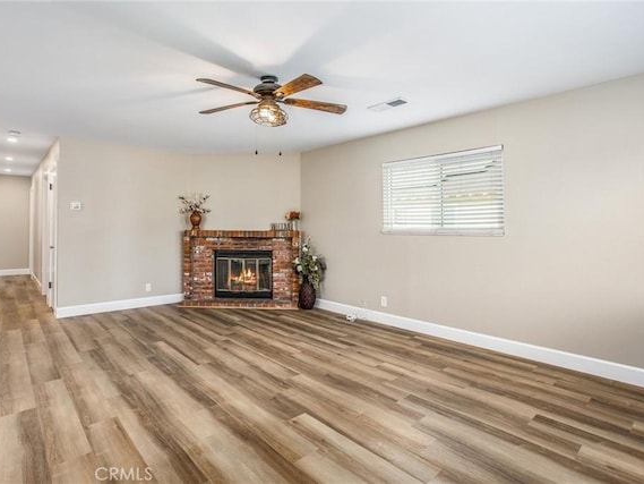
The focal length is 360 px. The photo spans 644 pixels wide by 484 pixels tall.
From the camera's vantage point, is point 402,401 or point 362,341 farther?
point 362,341

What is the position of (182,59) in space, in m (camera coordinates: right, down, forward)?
(-1.06, -1.39, 2.70)

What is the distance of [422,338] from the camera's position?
4.27 metres

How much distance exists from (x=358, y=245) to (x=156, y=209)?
338cm

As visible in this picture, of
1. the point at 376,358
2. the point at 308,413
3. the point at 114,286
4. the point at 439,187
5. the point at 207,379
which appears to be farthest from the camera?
the point at 114,286

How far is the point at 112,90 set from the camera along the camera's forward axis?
10.7 feet

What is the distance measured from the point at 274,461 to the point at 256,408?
0.61m

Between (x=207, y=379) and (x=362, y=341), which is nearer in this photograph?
(x=207, y=379)

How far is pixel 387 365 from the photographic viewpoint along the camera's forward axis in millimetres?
3390

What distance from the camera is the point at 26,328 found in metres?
4.42

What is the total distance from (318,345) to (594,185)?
303 cm

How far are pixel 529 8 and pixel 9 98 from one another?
446cm

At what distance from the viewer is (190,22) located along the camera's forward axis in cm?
221

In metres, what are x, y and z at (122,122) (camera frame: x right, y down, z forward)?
(-2.43, -1.45, 4.29)

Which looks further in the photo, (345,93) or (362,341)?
(362,341)

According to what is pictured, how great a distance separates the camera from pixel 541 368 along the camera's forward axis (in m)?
3.37

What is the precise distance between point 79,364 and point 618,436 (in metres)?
4.22

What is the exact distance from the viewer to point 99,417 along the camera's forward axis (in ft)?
7.73

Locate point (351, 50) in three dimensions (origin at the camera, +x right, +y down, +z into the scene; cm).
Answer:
(21, -139, 261)

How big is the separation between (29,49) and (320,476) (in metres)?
3.38

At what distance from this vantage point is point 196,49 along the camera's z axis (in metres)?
2.54

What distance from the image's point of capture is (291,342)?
401 cm

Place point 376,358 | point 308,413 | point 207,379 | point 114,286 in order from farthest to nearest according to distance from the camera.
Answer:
point 114,286, point 376,358, point 207,379, point 308,413
